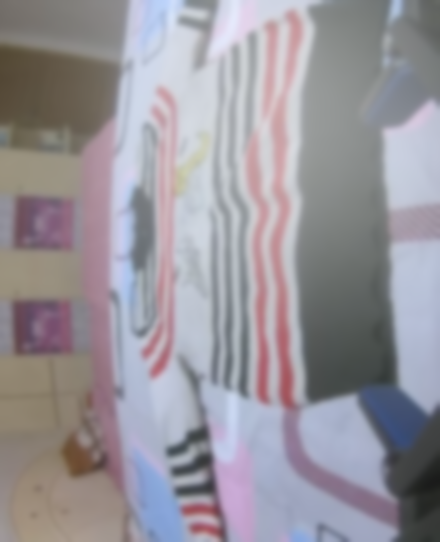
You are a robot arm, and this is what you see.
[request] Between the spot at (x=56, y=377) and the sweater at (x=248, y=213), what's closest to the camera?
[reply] The sweater at (x=248, y=213), by the look of it.
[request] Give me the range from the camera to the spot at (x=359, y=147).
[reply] Roughly 0.30m.
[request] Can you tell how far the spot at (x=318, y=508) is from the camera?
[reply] Around 0.34m.
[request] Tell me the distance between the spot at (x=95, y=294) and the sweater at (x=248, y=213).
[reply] roughly 1.77m
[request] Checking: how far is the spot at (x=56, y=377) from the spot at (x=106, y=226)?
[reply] It comes to 1.54m.
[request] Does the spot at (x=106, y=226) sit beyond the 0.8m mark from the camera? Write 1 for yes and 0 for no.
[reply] 1
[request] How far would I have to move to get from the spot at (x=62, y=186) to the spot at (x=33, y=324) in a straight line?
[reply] ~1.07m
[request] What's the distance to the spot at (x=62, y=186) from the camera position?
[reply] Close to 2.87m.
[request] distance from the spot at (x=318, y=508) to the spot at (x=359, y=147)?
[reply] Approximately 0.35m.
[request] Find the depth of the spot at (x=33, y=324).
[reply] Looks like 2.70m.
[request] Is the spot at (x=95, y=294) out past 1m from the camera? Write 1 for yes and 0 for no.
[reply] 1
